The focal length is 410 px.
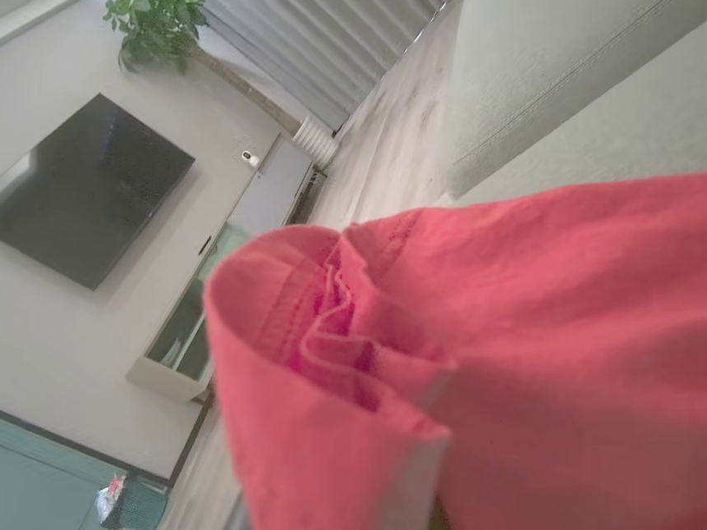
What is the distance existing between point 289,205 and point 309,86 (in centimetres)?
169.2

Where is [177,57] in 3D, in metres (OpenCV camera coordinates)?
(-1.335, -1.571, 3.148)

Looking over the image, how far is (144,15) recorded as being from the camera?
2848 mm

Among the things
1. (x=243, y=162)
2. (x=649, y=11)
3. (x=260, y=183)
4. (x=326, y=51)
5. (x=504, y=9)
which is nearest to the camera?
(x=649, y=11)

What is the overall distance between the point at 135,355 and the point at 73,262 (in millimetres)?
605

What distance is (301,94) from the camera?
410.7cm

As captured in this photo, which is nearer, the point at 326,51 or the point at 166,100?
the point at 166,100

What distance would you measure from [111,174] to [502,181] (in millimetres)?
2719

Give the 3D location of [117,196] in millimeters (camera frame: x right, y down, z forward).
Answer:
(-1444, -419, 2447)

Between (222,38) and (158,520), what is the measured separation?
3875mm

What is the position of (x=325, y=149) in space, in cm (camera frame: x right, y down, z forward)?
(-23.9, -96.6, 351.4)

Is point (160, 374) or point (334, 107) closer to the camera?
point (160, 374)

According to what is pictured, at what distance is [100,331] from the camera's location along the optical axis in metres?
2.121

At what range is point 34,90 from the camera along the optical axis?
2488 mm

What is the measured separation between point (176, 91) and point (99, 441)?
257.3 centimetres

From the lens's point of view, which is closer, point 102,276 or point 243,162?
point 102,276

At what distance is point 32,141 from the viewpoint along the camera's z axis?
2.349 m

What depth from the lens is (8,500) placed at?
74.43 inches

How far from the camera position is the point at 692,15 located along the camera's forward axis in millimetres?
375

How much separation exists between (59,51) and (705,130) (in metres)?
3.577

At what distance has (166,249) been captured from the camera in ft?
8.446

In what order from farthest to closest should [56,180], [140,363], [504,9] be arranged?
[56,180] > [140,363] > [504,9]

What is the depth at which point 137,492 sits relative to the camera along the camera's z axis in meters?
1.807
